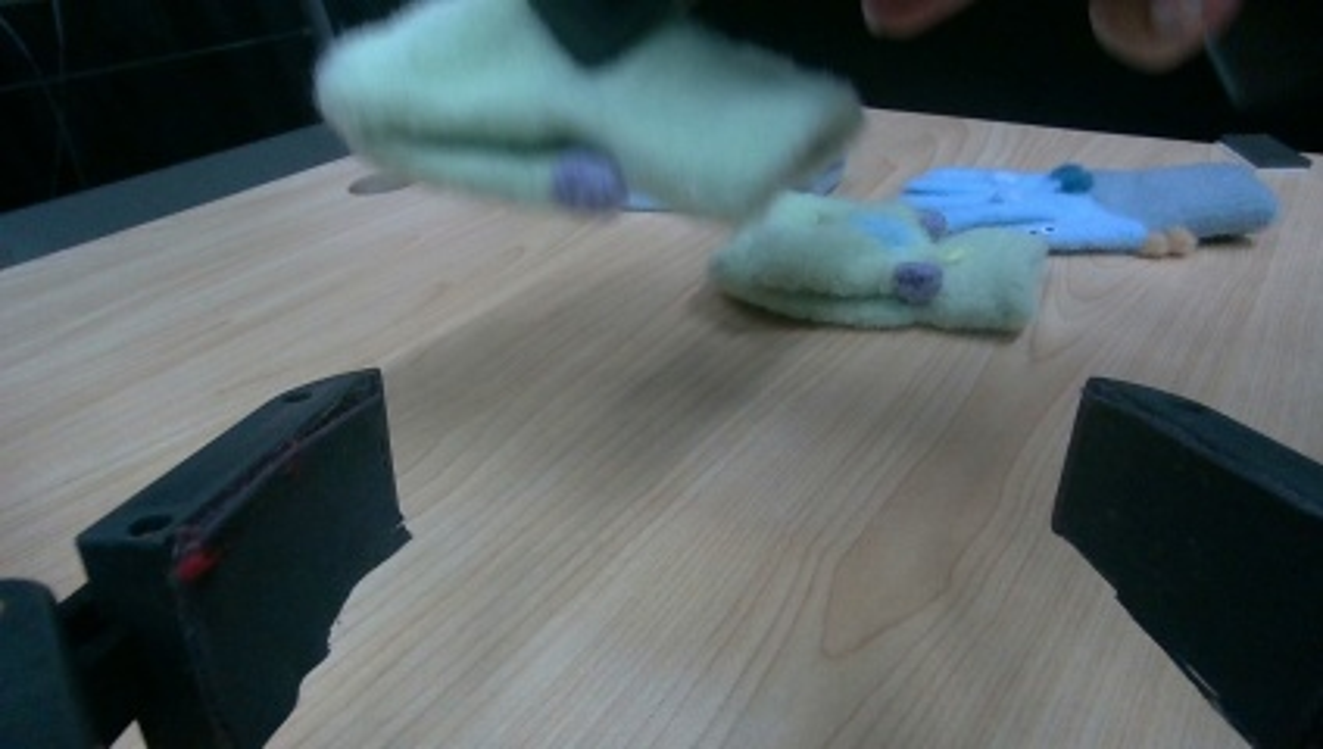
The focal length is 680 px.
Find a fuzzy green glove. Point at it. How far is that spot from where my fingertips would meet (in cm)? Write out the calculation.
Where the fingertips would meet: at (723, 413), depth ≈ 11.2 cm
Fuzzy green glove: at (697, 123), depth ≈ 14.0 cm
Forward = object depth - fingertip depth = 14.0 - 11.2 = 2.8 cm
Right of the fingertips ≈ -0.3 cm
Down from the fingertips ≈ -5.9 cm
Distance = √(forward² + right² + down²) = √(2.8² + (-0.3)² + (-5.9)²) = 6.5 cm
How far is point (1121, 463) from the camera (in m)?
0.076
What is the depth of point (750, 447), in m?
0.192
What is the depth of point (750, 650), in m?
0.141
